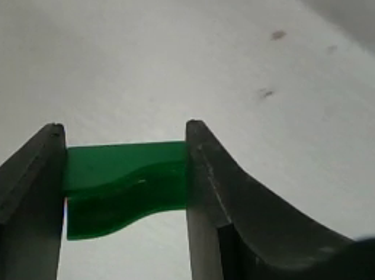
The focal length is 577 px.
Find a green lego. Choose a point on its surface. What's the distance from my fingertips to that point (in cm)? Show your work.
Where the fingertips would meet: at (126, 134), depth ≈ 14.9 cm
Green lego: at (127, 184), depth ≈ 14.2 cm
Ahead = object depth - fingertip depth = 14.2 - 14.9 = -0.7 cm
Right of the fingertips ≈ 0.0 cm
Down from the fingertips ≈ 1.2 cm
Total distance = sqrt(ahead^2 + right^2 + down^2) = sqrt((-0.7)^2 + 0.0^2 + 1.2^2) = 1.4 cm
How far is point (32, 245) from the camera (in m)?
0.100
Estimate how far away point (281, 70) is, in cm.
25.4
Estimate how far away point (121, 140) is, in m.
0.266
